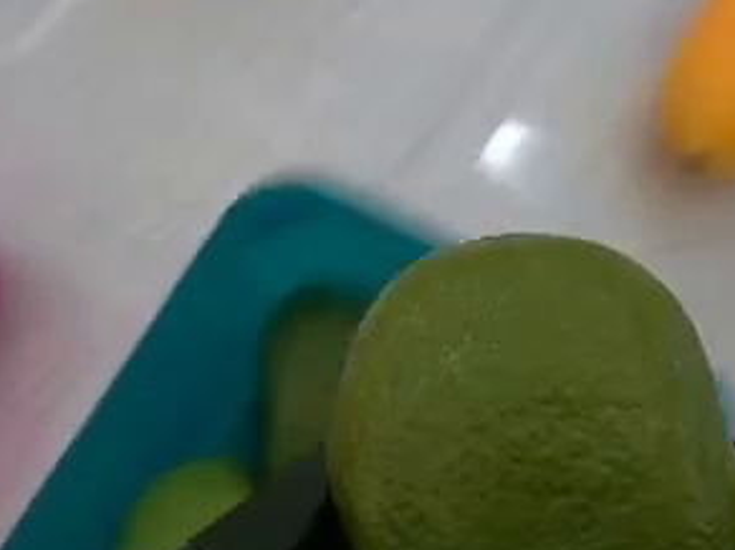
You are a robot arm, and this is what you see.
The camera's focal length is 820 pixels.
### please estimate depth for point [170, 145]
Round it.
28 centimetres

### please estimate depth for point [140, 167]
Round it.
27 centimetres

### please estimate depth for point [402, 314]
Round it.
8 centimetres

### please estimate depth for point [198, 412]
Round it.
20 centimetres

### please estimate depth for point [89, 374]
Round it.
24 centimetres

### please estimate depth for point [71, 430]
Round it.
24 centimetres

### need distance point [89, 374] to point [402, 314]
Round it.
18 centimetres

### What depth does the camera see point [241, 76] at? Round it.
29 centimetres

